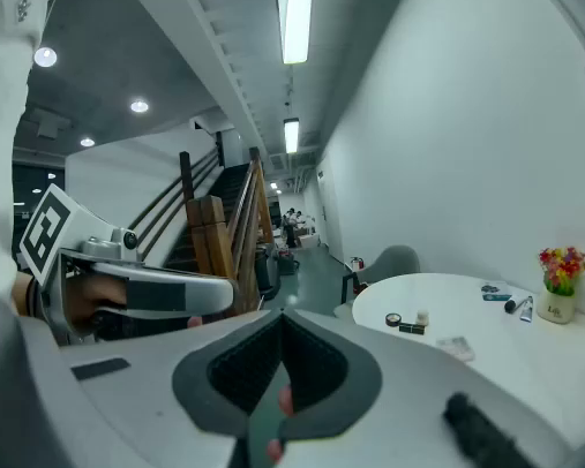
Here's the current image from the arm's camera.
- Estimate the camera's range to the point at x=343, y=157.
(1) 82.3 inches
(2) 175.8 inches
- 1
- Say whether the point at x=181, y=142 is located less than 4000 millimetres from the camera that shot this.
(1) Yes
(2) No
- 1
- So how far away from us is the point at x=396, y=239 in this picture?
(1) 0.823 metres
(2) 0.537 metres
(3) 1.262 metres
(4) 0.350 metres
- 3
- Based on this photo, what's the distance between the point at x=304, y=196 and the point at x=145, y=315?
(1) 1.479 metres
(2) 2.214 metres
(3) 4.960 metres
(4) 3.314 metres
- 3
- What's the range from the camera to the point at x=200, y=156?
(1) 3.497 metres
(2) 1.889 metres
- 1
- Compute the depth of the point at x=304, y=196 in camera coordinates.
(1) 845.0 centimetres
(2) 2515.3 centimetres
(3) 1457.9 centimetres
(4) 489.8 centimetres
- 4
